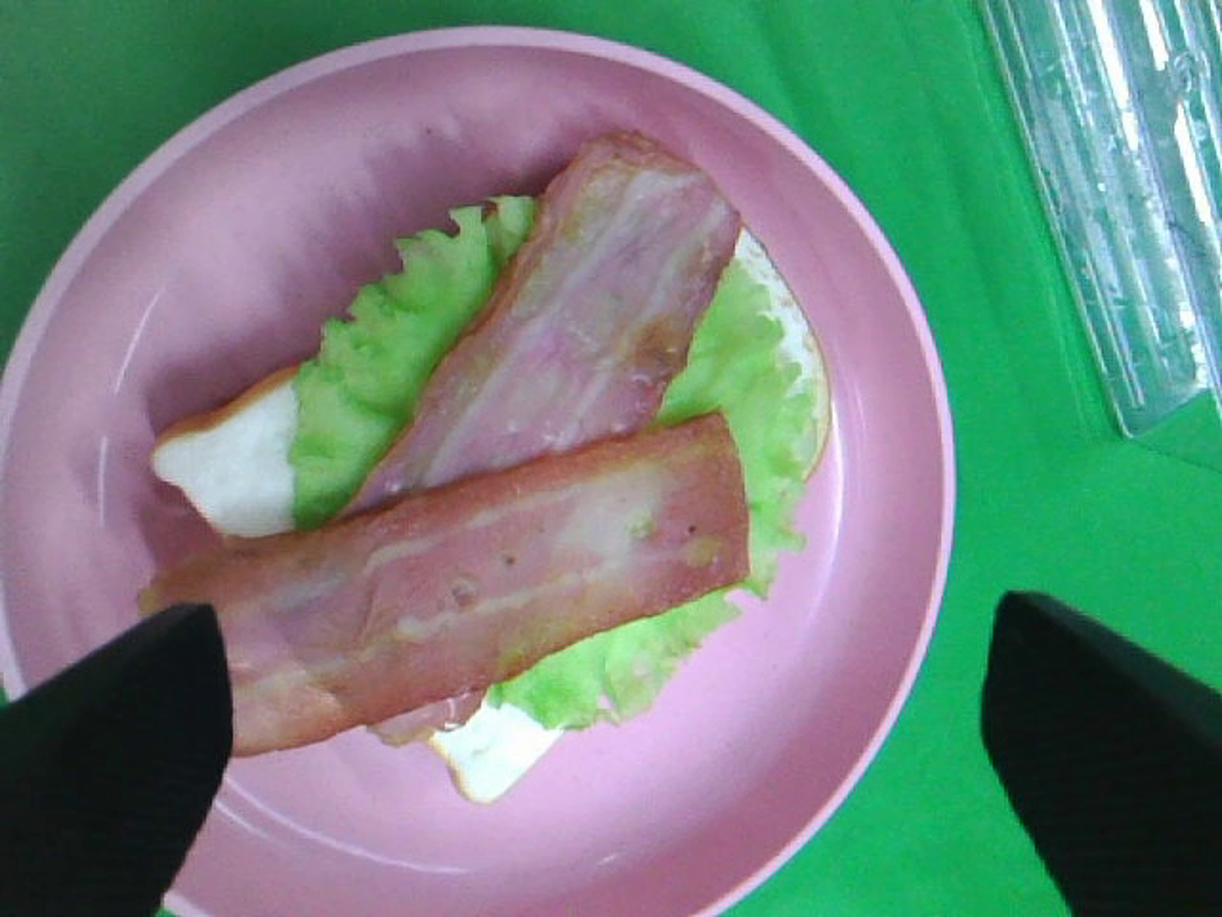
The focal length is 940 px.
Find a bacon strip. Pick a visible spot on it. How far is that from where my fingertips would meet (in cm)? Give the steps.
Where the fingertips would meet: pixel (607, 664), depth ≈ 12.1 cm
Bacon strip: pixel (375, 616), depth ≈ 19.3 cm
Forward = object depth − fingertip depth = 19.3 − 12.1 = 7.2 cm
Right of the fingertips ≈ -4.7 cm
Down from the fingertips ≈ 0.9 cm
Total distance = √(forward² + right² + down²) = √(7.2² + (-4.7)² + 0.9²) = 8.6 cm
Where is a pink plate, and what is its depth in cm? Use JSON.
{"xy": [201, 281], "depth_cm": 19.3}
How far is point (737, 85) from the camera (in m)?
0.24
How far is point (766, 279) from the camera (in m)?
0.22
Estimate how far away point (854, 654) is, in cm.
24.8
